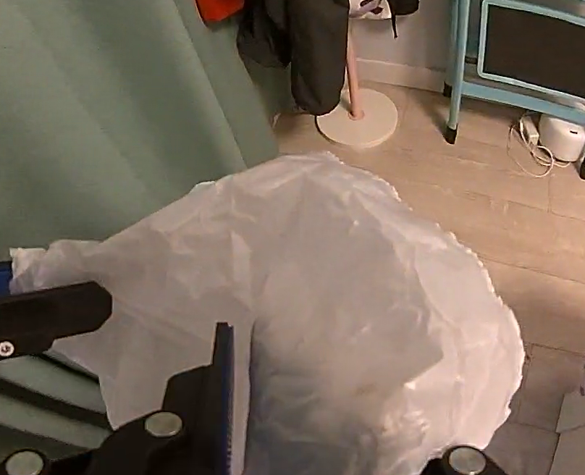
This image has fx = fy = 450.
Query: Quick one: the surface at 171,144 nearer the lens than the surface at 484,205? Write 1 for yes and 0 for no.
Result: 1
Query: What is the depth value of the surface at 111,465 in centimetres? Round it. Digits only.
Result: 6
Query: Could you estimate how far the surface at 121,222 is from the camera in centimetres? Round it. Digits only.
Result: 56
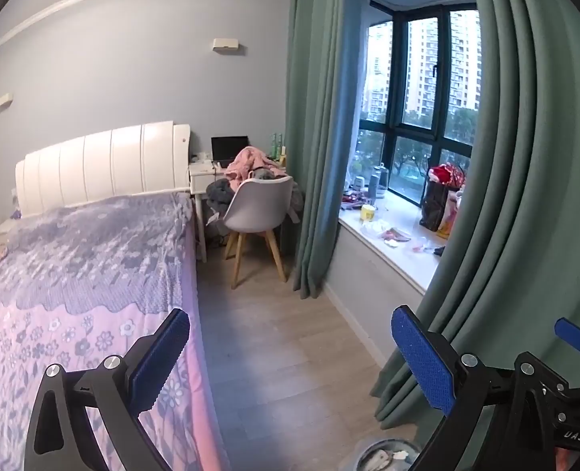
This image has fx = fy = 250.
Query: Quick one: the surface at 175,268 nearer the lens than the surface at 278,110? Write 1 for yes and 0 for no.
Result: 1
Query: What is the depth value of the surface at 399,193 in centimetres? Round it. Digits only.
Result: 190
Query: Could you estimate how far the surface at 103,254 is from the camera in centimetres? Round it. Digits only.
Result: 106
